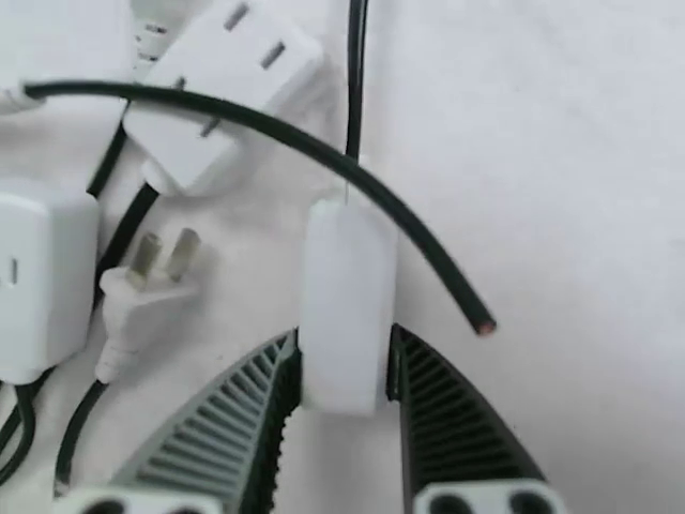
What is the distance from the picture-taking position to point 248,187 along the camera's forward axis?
0.429 ft

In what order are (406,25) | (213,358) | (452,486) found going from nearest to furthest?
1. (452,486)
2. (406,25)
3. (213,358)

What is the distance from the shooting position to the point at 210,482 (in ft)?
0.271

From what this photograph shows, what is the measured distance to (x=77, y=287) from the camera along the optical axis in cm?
14.1

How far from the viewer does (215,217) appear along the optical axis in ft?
0.440

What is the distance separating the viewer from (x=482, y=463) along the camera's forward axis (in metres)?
0.082

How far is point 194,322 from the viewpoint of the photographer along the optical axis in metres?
0.142

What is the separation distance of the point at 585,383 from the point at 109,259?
0.453 ft

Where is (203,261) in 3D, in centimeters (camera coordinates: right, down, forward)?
(-3.6, 0.3, 13.7)

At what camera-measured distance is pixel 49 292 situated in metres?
0.134

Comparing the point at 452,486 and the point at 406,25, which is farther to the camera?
the point at 406,25

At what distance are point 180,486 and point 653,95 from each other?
0.419 feet

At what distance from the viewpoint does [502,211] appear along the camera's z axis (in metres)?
0.122

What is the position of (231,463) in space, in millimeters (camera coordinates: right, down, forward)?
(-18, 37, 86)

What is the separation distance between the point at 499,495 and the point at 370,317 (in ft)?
0.162

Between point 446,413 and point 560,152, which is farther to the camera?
point 560,152

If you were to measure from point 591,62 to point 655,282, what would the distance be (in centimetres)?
5.6

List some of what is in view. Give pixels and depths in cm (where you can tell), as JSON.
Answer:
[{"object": "loose white two-prong plug", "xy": [145, 287], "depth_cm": 13.1}, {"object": "white outlet socket", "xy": [345, 300], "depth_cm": 11.5}, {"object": "white block", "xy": [44, 278], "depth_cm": 13.2}, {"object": "black wire", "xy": [320, 149]}]
